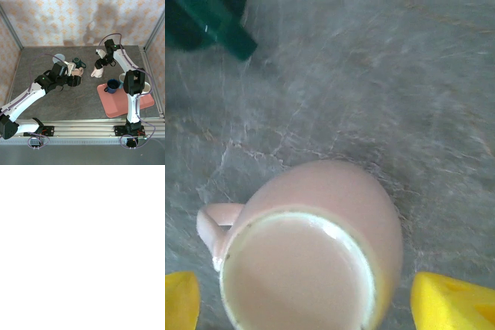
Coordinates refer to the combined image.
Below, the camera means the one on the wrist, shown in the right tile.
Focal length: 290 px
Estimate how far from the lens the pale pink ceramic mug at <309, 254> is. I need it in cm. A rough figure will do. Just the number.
9
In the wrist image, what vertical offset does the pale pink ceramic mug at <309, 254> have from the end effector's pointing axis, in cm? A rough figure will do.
1 up
